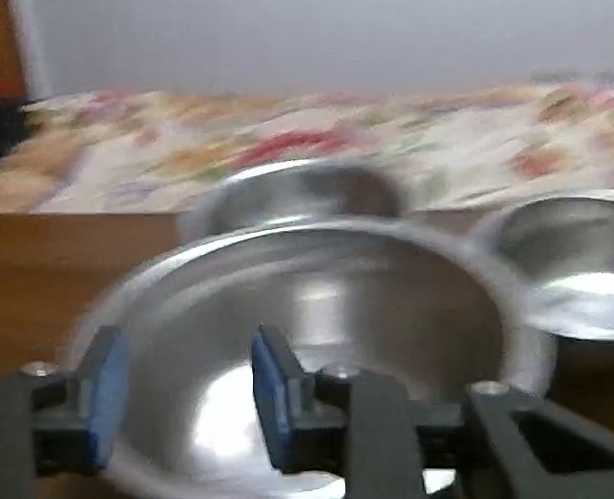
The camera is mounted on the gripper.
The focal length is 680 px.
Question: Depth estimate for the spot at pixel (258, 62), please.
Answer: 2.16 m

Question: is the camera less than 2 m away from the spot at pixel (90, 128)
Answer: yes

Question: Say whether the spot at pixel (51, 338) is located less than 0.2 m from the camera that shot this.
Answer: no

Question: Which has more distance from the camera: the spot at pixel (444, 133) or the spot at pixel (211, 327)?
Answer: the spot at pixel (444, 133)

Question: depth of the spot at pixel (417, 108)
Answer: 1.37 m

Question: Along the viewing direction, how far away is the spot at pixel (42, 66)?
Answer: 2.31 m

Question: Quick check: how far is the spot at pixel (42, 66) from the spot at pixel (211, 327)?
Answer: 2.31 m

